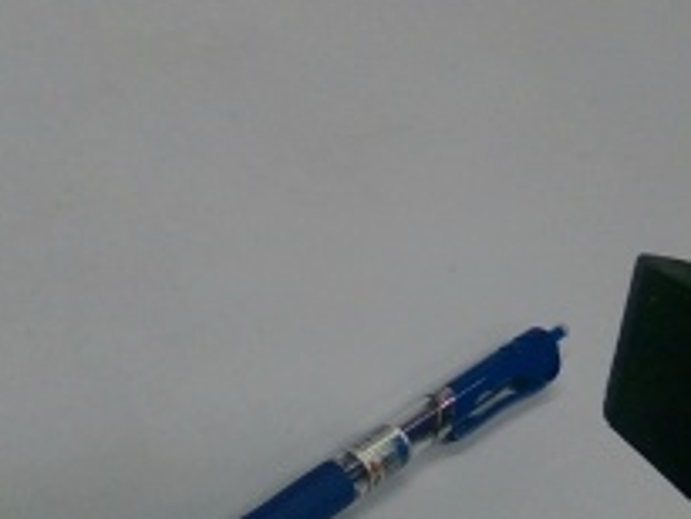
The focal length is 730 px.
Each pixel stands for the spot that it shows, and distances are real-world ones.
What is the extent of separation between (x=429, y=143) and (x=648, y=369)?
0.215 m

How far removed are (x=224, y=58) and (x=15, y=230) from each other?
0.446 ft

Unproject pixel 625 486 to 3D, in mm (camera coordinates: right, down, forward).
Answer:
(72, 60, 208)

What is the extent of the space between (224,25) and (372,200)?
127 mm

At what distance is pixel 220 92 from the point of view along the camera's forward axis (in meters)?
0.294

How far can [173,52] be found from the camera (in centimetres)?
30.7

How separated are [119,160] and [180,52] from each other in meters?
0.081

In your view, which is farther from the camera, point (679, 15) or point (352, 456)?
point (679, 15)

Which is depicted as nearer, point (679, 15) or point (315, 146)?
point (315, 146)

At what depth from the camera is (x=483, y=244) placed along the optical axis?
0.869 feet

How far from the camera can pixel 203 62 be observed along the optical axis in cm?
30.7

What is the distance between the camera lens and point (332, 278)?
234 mm

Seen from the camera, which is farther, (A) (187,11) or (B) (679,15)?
(B) (679,15)

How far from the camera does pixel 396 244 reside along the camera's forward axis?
253 mm

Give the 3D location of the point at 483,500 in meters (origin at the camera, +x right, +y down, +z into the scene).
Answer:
(0.034, 0.061, 0.192)

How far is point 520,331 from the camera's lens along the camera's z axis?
0.239 m

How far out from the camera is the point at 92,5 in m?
0.319

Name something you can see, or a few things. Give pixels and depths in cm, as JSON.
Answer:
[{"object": "blue click pen", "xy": [365, 463], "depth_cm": 17.9}]
